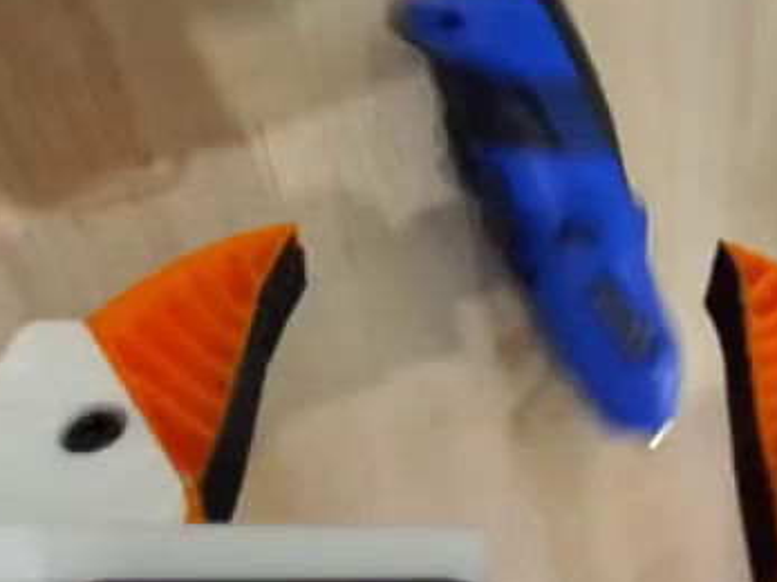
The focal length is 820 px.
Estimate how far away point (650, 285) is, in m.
0.292
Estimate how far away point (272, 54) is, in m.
0.236
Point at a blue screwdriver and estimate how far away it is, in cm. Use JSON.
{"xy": [560, 240], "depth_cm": 26.7}
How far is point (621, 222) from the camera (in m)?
0.275
